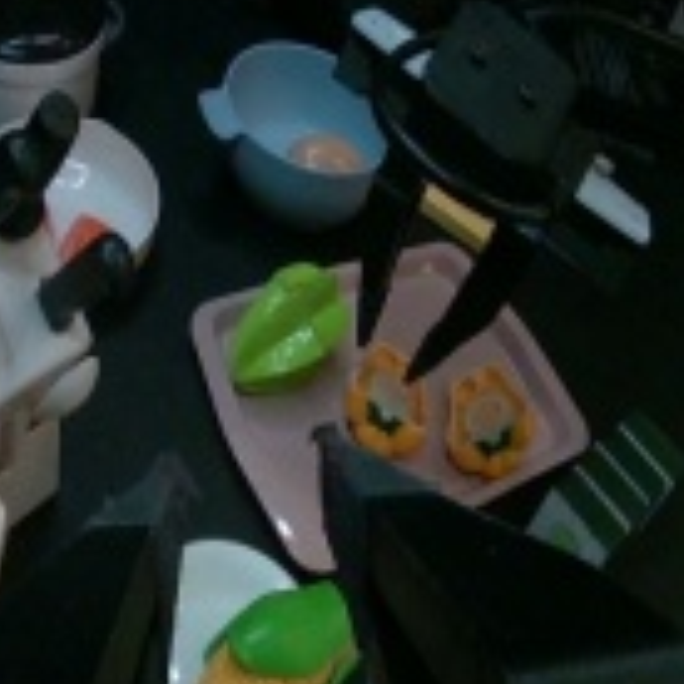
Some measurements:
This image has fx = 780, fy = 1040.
From the camera's point of view, is the spot at pixel (671, 577) or the spot at pixel (314, 116) farther away? Return JSON.
Answer:
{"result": "spot at pixel (314, 116)"}
From the camera's point of view, is the spot at pixel (577, 513) or the spot at pixel (175, 225) farther away? Return JSON.
Answer:
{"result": "spot at pixel (175, 225)"}
From the camera's point of view, is the spot at pixel (602, 374) or the spot at pixel (215, 532) farther away? Return JSON.
Answer:
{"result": "spot at pixel (602, 374)"}
